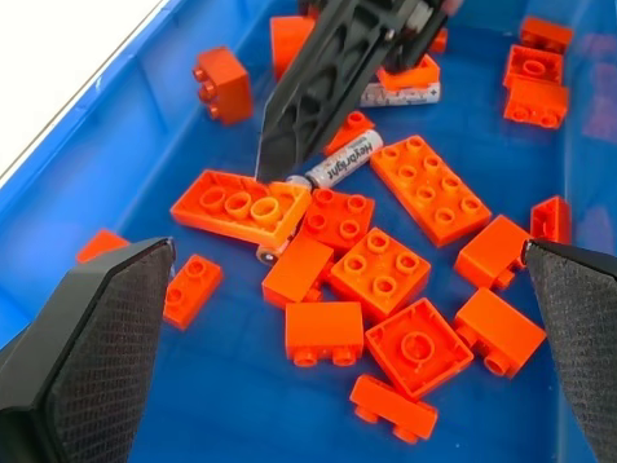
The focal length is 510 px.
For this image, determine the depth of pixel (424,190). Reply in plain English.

0.235 m or so.

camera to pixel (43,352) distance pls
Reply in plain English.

I'd say 0.061 m.

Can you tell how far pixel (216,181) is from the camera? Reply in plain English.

Close to 0.241 m.

